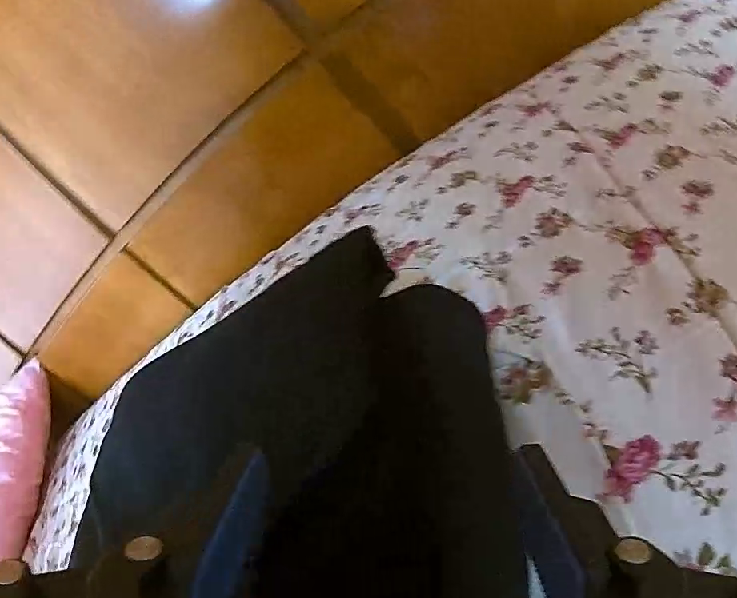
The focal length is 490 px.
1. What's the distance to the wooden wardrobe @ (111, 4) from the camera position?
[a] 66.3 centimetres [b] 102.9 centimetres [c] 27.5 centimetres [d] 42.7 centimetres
[d] 42.7 centimetres
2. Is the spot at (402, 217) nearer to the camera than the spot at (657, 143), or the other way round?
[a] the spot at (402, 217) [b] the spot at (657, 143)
[b] the spot at (657, 143)
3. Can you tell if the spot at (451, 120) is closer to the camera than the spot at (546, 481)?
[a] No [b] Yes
[a] No
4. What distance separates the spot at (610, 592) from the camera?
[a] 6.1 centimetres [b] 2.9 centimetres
[a] 6.1 centimetres
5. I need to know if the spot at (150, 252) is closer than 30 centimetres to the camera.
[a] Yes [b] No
[b] No
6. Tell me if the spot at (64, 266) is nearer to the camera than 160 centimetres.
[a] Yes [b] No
[a] Yes
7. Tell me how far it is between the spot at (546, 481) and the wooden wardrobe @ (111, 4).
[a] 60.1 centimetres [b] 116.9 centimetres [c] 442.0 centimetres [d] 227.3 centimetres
[a] 60.1 centimetres
